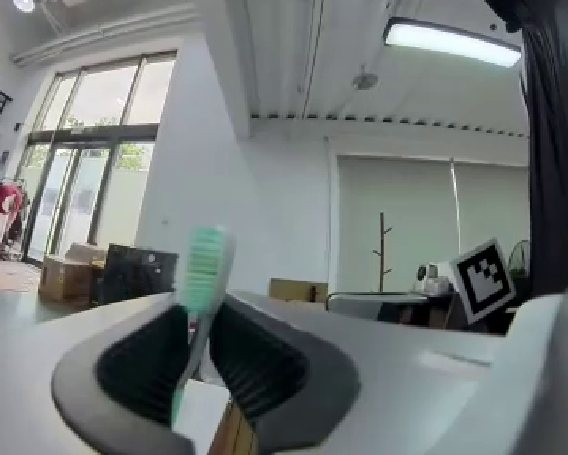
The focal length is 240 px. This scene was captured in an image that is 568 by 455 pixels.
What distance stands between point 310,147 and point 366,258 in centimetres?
153.9

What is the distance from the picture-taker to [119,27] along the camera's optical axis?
2804 mm

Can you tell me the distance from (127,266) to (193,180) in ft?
4.794

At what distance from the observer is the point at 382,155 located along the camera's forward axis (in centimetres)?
318.1

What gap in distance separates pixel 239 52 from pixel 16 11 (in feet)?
20.254

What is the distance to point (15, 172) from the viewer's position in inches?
112.51

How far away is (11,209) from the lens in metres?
2.160

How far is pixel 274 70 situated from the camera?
81.54 inches

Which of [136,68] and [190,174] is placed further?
[136,68]

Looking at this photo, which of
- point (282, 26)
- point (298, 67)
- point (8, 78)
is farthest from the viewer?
point (8, 78)

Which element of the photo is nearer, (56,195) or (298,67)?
(298,67)

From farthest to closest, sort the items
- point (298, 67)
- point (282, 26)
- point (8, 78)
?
point (8, 78) → point (298, 67) → point (282, 26)

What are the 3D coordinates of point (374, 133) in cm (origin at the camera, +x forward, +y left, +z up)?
(314.2, -126.6, 120.2)

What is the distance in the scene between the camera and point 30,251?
289.9 cm

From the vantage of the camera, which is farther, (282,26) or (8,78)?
(8,78)

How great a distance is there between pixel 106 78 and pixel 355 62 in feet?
16.096

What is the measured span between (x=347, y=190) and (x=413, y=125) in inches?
54.14

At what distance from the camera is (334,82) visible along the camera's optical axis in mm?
2319

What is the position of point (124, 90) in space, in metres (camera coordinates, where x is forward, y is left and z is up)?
(3.405, 3.004, 2.653)

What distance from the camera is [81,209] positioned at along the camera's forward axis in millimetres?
3080

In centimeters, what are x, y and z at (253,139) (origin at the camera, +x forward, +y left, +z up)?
(303.3, 36.1, 116.1)

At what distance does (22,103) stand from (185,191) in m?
5.140

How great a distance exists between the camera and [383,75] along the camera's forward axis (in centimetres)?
218.6
